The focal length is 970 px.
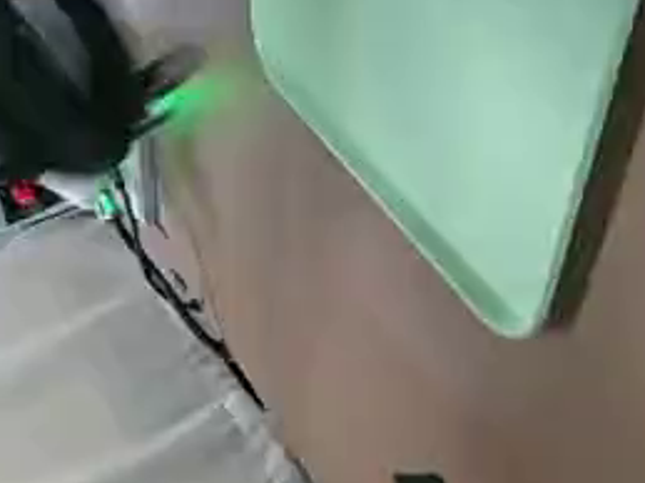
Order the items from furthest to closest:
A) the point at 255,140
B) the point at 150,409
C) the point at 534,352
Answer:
1. the point at 150,409
2. the point at 255,140
3. the point at 534,352

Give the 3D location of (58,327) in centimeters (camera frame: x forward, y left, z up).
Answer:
(181.4, 50.3, -16.6)

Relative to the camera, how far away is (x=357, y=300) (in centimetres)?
66.7

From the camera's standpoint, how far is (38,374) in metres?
1.74

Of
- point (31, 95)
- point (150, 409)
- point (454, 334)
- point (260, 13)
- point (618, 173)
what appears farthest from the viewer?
point (150, 409)

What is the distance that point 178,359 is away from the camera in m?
1.77

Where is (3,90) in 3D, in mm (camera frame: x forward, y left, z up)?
(320, 110, 52)

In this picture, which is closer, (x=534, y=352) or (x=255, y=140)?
(x=534, y=352)

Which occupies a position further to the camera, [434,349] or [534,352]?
[434,349]

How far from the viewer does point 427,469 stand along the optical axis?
672mm

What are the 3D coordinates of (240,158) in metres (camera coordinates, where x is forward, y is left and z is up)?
(0.764, 0.066, 0.066)

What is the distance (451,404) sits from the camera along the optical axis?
59.7 cm

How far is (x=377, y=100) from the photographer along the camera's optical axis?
525 millimetres

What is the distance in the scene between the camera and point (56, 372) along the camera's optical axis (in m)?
1.74

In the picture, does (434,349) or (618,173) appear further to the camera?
(434,349)

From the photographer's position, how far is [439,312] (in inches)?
22.20

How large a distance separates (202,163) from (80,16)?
53.1 cm

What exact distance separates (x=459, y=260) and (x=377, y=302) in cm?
13.3

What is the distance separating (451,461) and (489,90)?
0.930ft

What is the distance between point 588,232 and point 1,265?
167.8 cm

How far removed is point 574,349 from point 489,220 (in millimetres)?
68

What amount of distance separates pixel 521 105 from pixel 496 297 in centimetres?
11.7

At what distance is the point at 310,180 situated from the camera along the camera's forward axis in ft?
2.15
